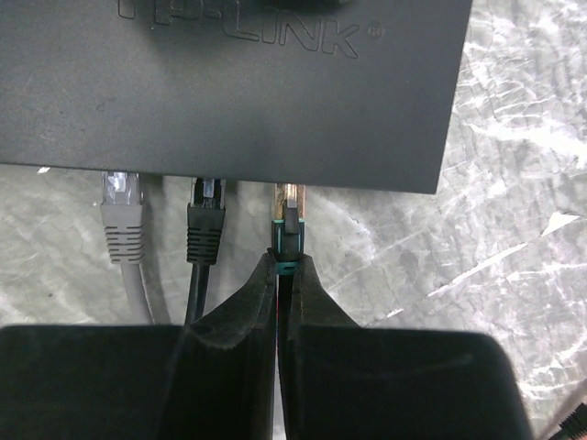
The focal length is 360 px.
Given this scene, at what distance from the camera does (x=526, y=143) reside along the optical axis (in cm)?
17.8

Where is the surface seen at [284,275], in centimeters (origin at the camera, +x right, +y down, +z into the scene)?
(-0.5, 2.0, 12.3)

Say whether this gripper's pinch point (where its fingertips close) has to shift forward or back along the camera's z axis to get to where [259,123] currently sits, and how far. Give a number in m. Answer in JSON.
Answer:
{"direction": "back", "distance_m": 0.036}

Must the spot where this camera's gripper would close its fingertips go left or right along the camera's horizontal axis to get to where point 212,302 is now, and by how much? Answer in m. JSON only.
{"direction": "left", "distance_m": 0.033}

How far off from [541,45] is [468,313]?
13.8 centimetres

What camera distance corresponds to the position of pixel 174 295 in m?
0.15

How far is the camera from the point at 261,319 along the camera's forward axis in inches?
3.17

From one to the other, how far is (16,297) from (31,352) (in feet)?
0.44

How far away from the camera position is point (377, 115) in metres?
0.12

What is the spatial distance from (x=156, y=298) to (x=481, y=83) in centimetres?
17.1

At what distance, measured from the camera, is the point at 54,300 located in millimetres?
140

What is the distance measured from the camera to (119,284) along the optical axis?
144 millimetres

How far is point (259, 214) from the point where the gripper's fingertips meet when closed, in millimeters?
23

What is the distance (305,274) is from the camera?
0.12m

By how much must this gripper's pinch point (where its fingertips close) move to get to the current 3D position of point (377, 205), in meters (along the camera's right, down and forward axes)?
(0.041, -0.024, 0.016)

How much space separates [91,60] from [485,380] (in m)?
0.12

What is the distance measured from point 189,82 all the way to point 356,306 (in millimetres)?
124

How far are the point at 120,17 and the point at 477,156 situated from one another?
0.511 ft

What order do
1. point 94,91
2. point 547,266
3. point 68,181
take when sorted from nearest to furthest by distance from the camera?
point 94,91 < point 68,181 < point 547,266

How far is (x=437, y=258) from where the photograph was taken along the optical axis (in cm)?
18.2

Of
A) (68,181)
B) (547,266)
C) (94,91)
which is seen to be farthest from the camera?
(547,266)

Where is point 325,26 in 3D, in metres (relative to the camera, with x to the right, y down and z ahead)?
(0.008, -0.059, 0.110)

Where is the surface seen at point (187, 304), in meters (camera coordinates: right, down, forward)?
(-0.045, 0.034, 0.143)

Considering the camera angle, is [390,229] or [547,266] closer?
[390,229]

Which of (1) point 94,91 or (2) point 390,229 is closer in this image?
(1) point 94,91

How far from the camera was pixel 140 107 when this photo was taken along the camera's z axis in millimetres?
106

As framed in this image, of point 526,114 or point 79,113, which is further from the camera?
point 526,114
